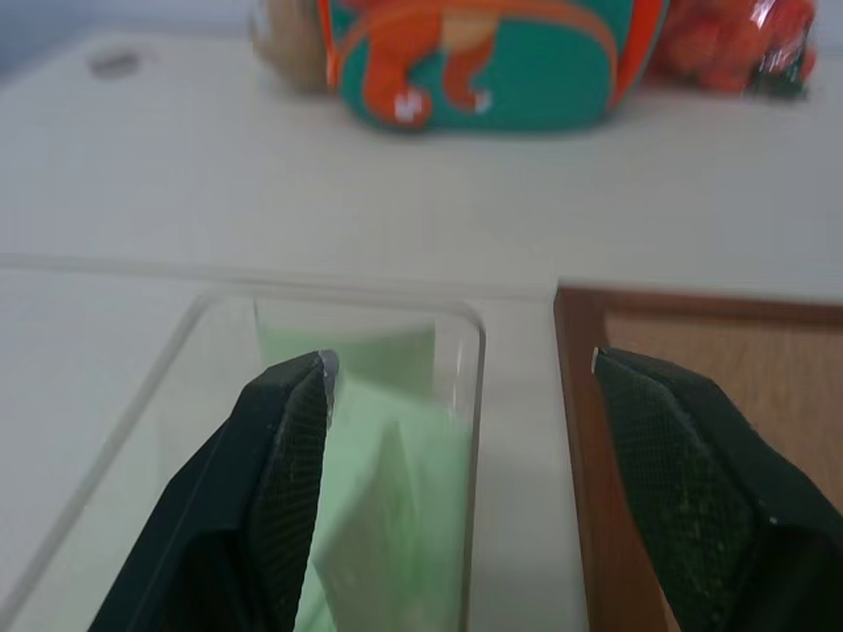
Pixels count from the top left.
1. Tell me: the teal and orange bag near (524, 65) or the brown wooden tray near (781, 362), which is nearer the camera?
The brown wooden tray.
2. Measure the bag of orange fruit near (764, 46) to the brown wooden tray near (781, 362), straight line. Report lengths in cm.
31.9 cm.
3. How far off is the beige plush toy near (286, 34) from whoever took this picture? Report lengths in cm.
37.0 cm.
